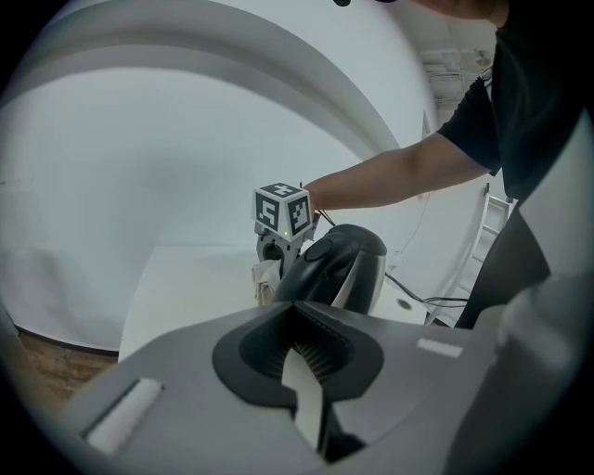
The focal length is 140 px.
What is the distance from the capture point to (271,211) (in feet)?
0.642

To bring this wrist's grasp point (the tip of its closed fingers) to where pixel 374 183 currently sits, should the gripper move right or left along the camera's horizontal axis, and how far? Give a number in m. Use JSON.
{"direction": "right", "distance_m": 0.134}

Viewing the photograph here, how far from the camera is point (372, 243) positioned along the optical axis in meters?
0.162

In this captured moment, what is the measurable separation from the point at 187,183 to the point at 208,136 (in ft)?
0.481

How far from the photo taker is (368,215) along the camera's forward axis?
987 millimetres

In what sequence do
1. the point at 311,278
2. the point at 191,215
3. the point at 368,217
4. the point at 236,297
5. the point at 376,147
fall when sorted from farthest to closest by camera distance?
the point at 368,217, the point at 376,147, the point at 191,215, the point at 236,297, the point at 311,278

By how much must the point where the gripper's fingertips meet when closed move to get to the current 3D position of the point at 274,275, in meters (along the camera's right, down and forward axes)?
(-0.045, 0.015, 0.132)

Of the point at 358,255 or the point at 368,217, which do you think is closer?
the point at 358,255

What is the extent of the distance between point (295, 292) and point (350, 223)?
84.0cm

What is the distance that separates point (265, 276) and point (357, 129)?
0.801 metres

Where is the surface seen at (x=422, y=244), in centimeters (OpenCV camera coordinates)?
(163.0, 9.9, 143.1)

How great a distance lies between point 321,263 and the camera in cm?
13.1

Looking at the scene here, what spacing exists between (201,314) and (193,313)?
1.7 centimetres

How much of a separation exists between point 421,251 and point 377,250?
1998mm

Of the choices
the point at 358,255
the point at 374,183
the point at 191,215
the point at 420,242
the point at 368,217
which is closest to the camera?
the point at 358,255

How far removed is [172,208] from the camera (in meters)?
0.336

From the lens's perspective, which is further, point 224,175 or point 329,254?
point 224,175

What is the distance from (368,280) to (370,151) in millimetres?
863

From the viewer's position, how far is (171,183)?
0.308 meters

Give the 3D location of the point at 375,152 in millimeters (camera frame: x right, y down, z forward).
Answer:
(499, -526, 728)

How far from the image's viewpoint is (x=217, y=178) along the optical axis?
0.379 meters

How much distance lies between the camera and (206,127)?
0.975ft

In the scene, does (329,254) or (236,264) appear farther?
(236,264)

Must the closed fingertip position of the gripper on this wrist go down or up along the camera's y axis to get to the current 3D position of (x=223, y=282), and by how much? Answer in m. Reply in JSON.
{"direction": "down", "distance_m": 0.060}

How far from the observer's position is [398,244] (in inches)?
61.23

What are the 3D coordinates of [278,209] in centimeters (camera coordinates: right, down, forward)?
(-2.2, -3.7, 18.5)

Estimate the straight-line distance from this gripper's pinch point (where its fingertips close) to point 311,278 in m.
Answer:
0.024
